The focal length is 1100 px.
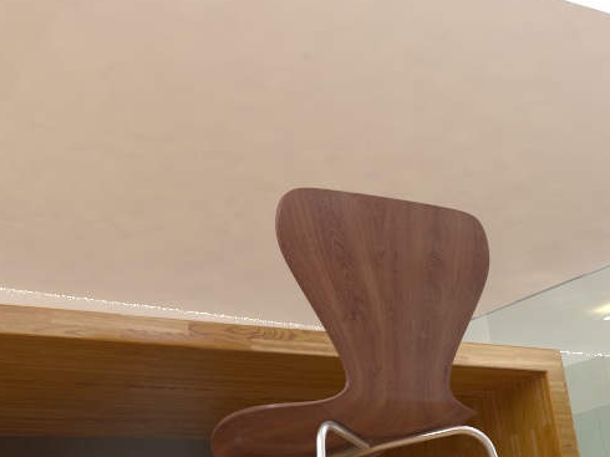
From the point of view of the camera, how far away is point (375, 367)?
1574mm

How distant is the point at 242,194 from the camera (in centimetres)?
737

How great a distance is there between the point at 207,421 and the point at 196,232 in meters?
5.47

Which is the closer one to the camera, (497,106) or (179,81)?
(179,81)

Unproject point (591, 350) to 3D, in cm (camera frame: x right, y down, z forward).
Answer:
(59, 25, 233)

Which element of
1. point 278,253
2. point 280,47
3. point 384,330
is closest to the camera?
point 384,330

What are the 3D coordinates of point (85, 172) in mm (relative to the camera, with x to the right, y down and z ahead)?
(-1380, -352, 6862)

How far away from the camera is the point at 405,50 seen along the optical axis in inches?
232

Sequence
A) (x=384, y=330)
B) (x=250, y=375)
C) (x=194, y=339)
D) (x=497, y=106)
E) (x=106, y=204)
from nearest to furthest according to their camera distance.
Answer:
1. (x=384, y=330)
2. (x=194, y=339)
3. (x=250, y=375)
4. (x=497, y=106)
5. (x=106, y=204)

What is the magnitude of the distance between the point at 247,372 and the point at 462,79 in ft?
14.5

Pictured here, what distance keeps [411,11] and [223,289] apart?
152 inches

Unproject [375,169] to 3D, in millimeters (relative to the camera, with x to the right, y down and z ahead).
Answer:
(451, -378, 7187)

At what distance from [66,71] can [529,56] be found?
248cm

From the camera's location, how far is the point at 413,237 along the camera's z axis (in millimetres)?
1656

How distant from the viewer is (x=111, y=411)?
7.31 feet

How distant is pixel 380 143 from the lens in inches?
270

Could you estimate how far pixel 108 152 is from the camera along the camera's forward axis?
262 inches

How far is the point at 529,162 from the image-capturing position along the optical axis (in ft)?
23.6

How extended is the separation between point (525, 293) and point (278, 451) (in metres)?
7.97

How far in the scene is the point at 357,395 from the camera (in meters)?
1.55

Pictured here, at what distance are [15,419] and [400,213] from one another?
1.00 meters

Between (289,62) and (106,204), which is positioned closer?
(289,62)

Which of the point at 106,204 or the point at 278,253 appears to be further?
the point at 278,253
